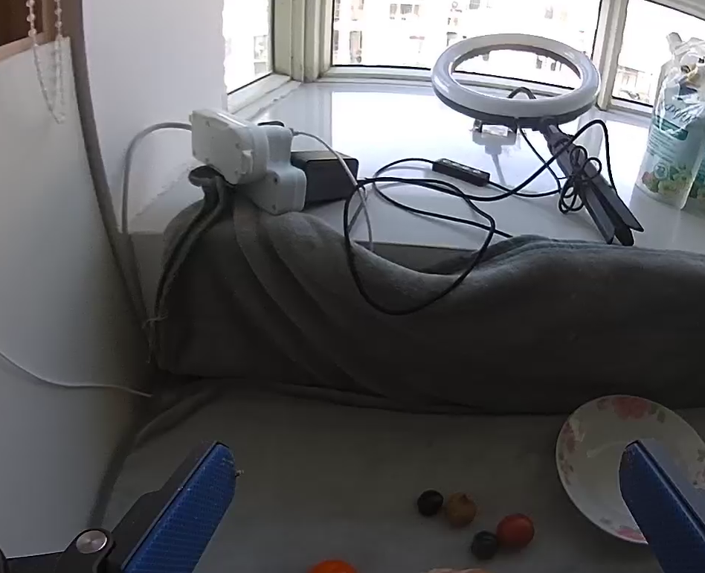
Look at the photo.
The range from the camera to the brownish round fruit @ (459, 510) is 0.35 m.
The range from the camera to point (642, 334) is 0.38 m.
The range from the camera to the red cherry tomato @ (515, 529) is 0.33 m.
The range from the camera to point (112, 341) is 0.43 m.
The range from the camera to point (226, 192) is 0.41 m.
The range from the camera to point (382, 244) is 0.39 m.
